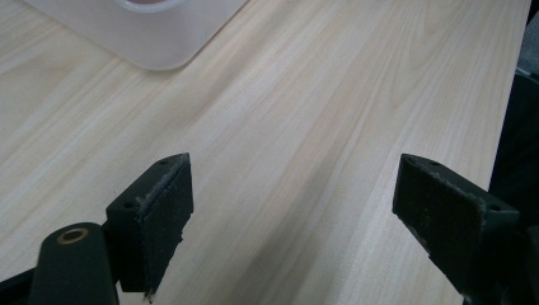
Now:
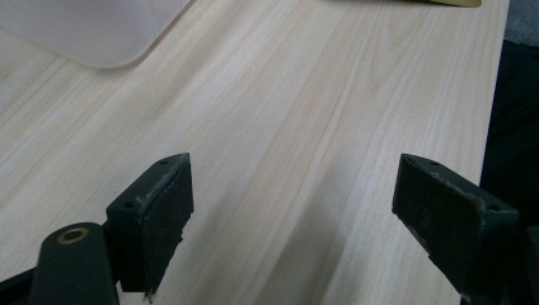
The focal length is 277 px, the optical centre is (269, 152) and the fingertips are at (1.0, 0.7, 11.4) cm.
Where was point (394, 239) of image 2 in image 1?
[405, 245]
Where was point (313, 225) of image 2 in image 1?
[331, 229]
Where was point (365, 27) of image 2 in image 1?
[388, 52]
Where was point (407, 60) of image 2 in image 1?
[425, 84]
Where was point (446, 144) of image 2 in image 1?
[457, 163]
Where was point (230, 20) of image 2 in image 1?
[266, 35]
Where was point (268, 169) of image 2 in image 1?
[294, 173]
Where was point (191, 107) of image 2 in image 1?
[228, 111]
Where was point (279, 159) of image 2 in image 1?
[304, 165]
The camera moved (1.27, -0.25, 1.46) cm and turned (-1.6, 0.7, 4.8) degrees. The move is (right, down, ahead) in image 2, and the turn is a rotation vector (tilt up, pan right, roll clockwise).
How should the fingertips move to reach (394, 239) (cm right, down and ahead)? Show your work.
In image 1: (405, 245)
Lens distortion: small
Without the rotation = (405, 245) rotated by (1.6, -0.7, -4.8) degrees = (407, 225)
Parallax in y = 225 − 239 = -14 px
Pixels from centre = 225 − 152 = 73 px
Depth = (focal length × move down − pixels from centre × move ahead) / parallax = (277 × (-0.25) − 73 × 1.46) / (-14) = (-69.25 − 106.58) / (-14) = -175.83 / (-14) = 12.6 cm
Right of the camera = (x − centre x) × depth / focal length = (394 − 269) × 12.6 / 277 = 5.7 cm
Down from the camera = (y − centre y) × depth / focal length = (239 − 152) × 12.6 / 277 = 4.0 cm
Offset = (right, down, depth) − fingertips = (5.7, 4.0, 12.6) − (1.0, 0.7, 11.4) = (4.7, 3.3, 1.2) cm
Would the fingertips close on that exact spot? no
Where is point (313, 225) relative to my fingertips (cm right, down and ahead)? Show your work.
In image 1: (331, 229)
Lens distortion: small
Without the rotation = (331, 229) rotated by (1.6, -0.7, -4.8) degrees = (333, 215)
Parallax in x = 333 − 313 = 20 px
Pixels from centre = 333 − 269 = 64 px
Depth = (focal length × move right − pixels from centre × move ahead) / parallax = (277 × 1.27 − 64 × 1.46) / 20 = (351.79 − 93.44) / 20 = 258.35 / 20 = 12.9 cm
Right of the camera = (x − centre x) × depth / focal length = (313 − 269) × 12.9 / 277 = 2.0 cm
Down from the camera = (y − centre y) × depth / focal length = (225 − 152) × 12.9 / 277 = 3.4 cm
Offset = (right, down, depth) − fingertips = (2.0, 3.4, 12.9) − (1.0, 0.7, 11.4) = (1.0, 2.7, 1.5) cm
Would the fingertips close on that exact spot? no
